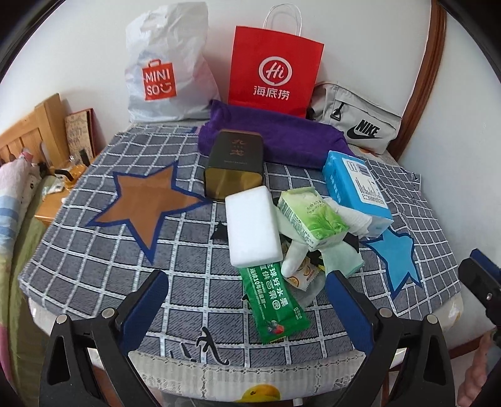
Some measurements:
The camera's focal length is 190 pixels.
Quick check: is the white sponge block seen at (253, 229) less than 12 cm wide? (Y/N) Y
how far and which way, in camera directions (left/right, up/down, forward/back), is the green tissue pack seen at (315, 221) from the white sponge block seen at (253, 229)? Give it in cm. 6.1 cm right, 0.9 cm up and 1.3 cm back
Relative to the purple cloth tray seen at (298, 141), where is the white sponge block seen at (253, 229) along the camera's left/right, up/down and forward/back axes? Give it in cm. 11.9 cm left, 19.8 cm down and 24.4 cm back
